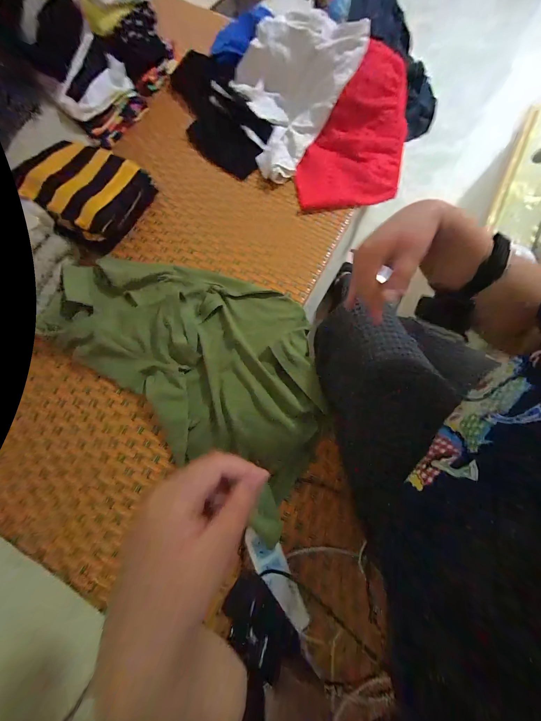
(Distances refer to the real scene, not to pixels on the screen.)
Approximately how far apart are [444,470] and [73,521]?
614 millimetres

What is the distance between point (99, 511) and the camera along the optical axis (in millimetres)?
472

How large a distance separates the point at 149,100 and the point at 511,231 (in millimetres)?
1109

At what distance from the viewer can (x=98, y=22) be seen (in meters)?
0.65

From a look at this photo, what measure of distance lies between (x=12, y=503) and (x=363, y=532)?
649 millimetres

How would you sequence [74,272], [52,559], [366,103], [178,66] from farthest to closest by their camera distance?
[178,66], [366,103], [74,272], [52,559]

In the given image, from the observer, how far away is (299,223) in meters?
0.66

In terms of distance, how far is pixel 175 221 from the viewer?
2.125 ft

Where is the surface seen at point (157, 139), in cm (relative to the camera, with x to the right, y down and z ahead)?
(-34.0, -66.4, 74.5)

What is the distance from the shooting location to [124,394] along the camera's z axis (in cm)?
52.5

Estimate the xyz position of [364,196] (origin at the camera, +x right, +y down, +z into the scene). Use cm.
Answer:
(25.9, -45.0, 68.1)

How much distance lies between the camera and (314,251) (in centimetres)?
64.5

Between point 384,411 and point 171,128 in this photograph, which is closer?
point 384,411

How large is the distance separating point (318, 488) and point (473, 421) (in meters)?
0.34

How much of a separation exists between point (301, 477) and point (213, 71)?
1.19 meters

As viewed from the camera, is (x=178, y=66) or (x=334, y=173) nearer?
(x=334, y=173)

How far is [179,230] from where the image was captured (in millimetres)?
640

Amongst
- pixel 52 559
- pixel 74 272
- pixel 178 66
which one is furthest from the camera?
pixel 178 66

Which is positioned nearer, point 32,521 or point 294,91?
point 32,521

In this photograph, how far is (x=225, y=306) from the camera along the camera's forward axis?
1.868ft

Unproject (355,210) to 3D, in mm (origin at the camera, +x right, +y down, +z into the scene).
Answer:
(233, -411, 679)

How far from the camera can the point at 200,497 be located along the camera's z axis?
15.0 centimetres

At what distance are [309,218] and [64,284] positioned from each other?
622mm
